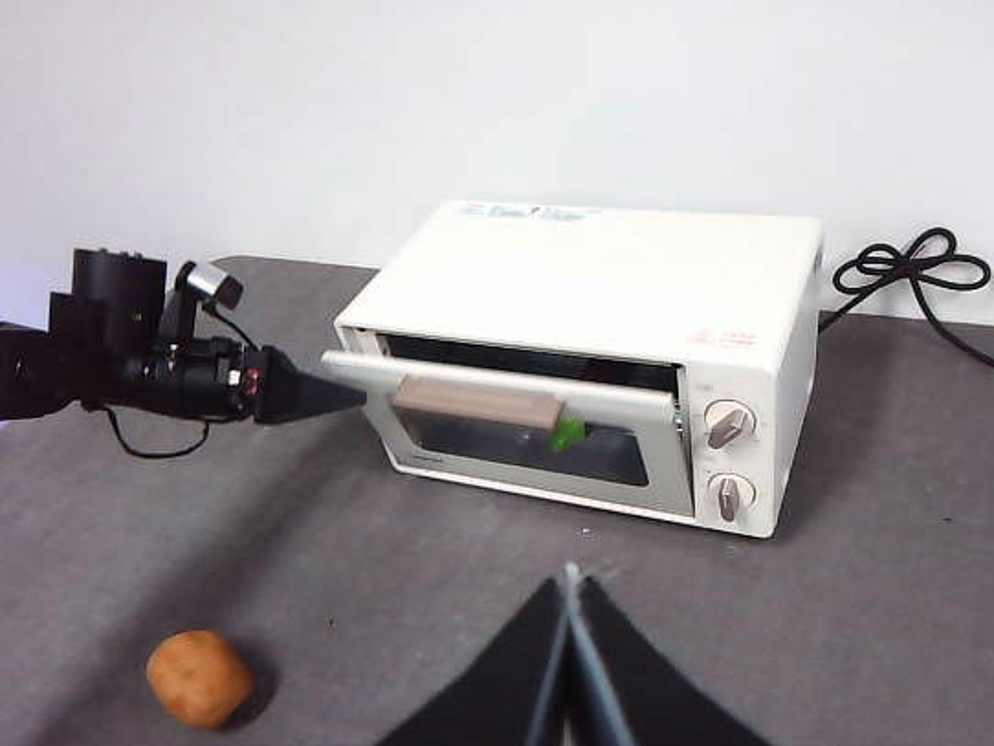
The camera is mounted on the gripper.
1. narrower than 5.6 cm, the round orange-brown potato at x=197, y=673?
No.
2. Find the distance between the round orange-brown potato at x=197, y=673 and the camera. Measure in centimeters. Number only.
61.7
